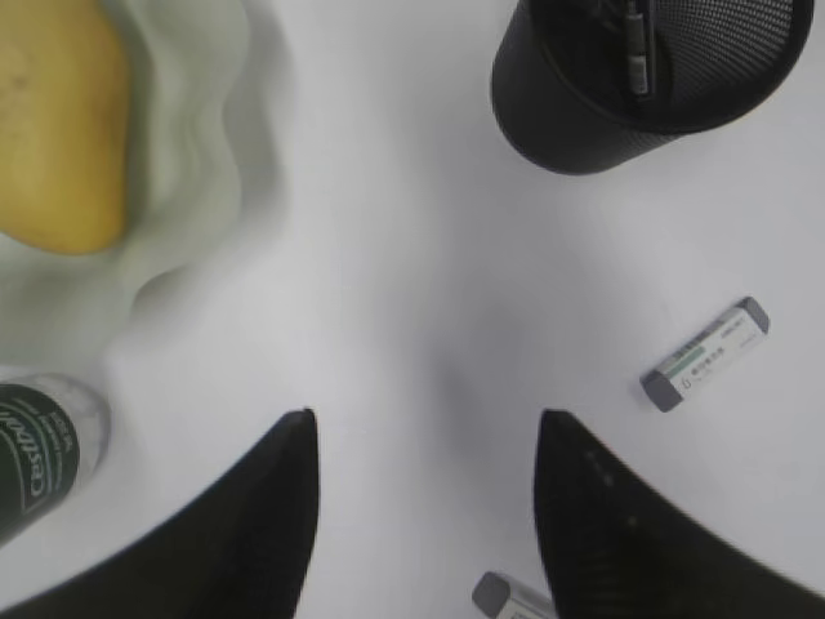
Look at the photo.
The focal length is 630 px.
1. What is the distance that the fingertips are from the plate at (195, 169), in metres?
Approximately 0.173 metres.
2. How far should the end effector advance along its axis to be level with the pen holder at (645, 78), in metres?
About 0.156 metres along the axis.
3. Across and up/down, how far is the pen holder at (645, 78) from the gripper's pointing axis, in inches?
The alignment correction needed for the pen holder at (645, 78) in gripper coordinates is 3.4 inches to the right and 2.4 inches up.
